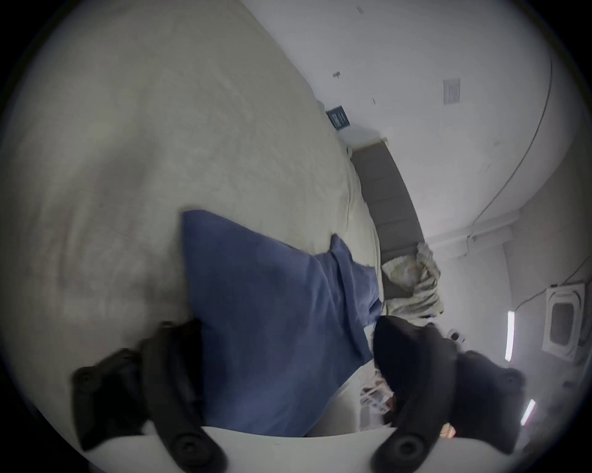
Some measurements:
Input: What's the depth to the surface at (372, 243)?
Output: roughly 800 mm
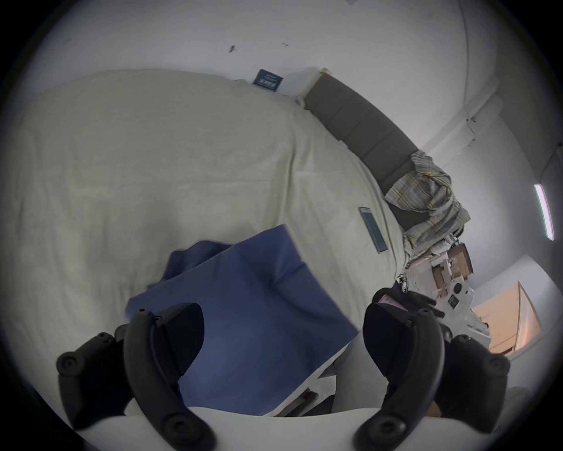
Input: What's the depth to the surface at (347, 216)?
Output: roughly 447 mm
